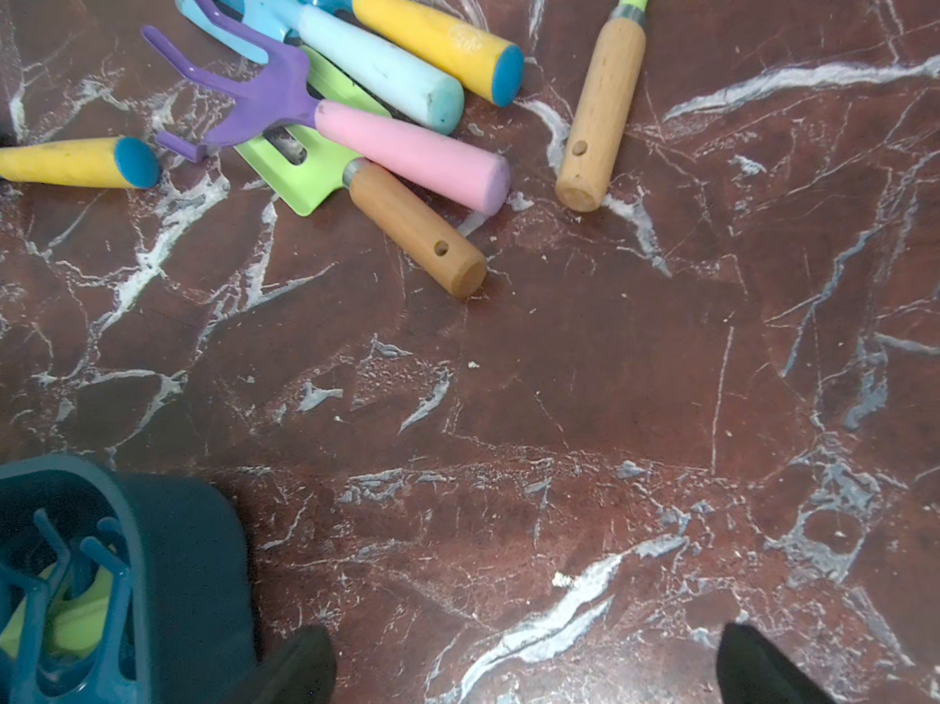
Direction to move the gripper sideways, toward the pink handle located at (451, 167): left.
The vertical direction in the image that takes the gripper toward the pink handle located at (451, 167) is up.
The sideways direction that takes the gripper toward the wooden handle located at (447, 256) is left.
